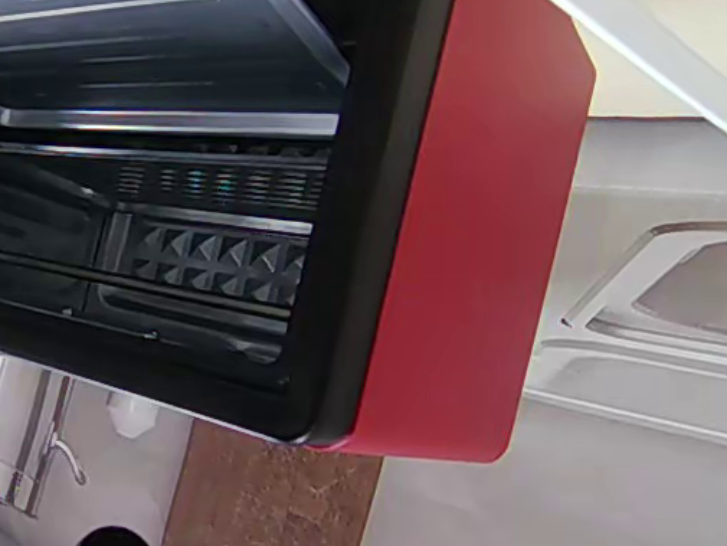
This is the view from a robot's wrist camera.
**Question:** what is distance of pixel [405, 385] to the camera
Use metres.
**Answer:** 0.238 metres

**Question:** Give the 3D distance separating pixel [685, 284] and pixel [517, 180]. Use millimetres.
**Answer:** 212 millimetres

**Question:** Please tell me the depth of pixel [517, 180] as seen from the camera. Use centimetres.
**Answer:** 29.7 centimetres

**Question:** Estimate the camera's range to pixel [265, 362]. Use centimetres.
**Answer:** 21.6 centimetres

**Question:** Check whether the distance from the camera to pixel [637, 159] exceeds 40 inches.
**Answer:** no

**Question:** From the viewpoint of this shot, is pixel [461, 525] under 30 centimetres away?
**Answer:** no

